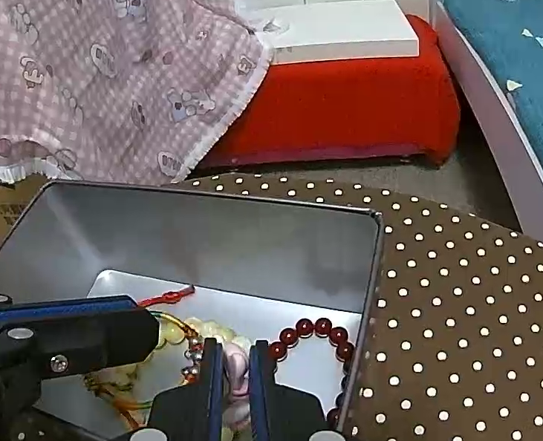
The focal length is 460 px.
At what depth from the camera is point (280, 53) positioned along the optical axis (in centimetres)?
107.7

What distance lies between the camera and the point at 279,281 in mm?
192

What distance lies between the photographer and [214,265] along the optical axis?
0.198 meters

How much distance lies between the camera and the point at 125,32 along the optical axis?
0.885 metres

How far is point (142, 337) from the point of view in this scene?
141 mm

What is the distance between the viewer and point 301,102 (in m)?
1.118

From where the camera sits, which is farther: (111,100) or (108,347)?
(111,100)

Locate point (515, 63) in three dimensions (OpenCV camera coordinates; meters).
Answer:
(0.527, -0.338, 0.844)

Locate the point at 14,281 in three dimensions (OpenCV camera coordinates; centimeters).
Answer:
(-10.7, 2.5, 17.0)

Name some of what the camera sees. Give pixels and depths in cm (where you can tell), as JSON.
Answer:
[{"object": "pink pendant", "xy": [235, 376]}, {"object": "dark red bead bracelet", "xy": [317, 327]}, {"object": "open metal tin", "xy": [204, 217], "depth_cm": 17.3}]

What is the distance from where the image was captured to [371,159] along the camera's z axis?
4.307 ft

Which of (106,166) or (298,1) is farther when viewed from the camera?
(298,1)

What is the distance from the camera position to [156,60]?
986 mm

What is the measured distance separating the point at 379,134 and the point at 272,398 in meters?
1.155

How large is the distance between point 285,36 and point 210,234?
3.421ft

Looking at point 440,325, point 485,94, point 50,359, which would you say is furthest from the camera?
point 485,94

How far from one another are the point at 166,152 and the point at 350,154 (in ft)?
1.656

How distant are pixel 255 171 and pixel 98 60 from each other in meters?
0.633
